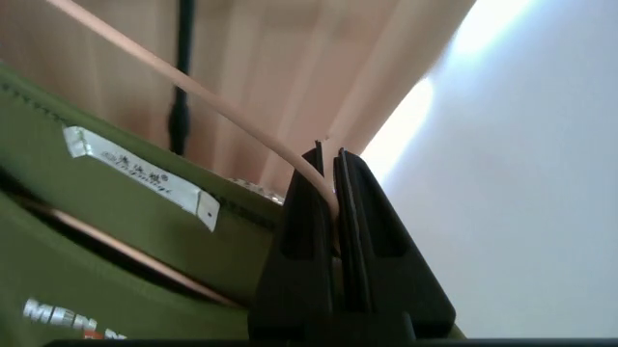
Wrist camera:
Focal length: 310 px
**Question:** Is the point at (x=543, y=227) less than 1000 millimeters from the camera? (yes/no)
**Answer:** Yes.

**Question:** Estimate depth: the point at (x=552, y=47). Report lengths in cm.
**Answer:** Approximately 60.4 centimeters.

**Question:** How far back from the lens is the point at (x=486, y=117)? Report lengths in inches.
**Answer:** The camera is 28.1 inches from the point at (x=486, y=117).

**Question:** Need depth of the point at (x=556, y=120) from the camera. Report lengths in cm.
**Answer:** About 61.7 centimeters.

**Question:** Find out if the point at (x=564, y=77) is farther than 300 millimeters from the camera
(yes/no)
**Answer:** Yes.

